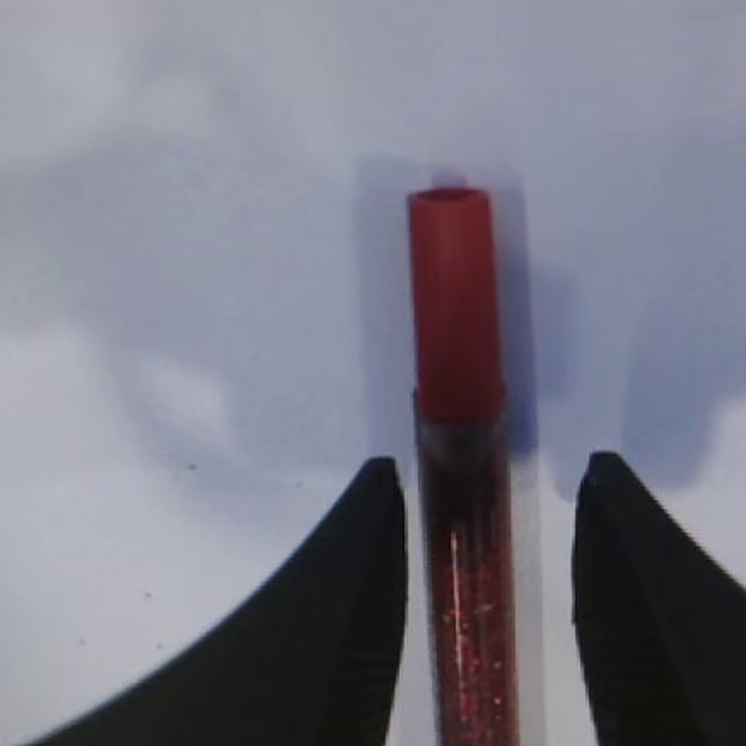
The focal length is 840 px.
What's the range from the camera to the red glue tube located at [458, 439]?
Along the camera's viewing axis, the red glue tube located at [458, 439] is 11.9 cm out.
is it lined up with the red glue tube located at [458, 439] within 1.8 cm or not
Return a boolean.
True
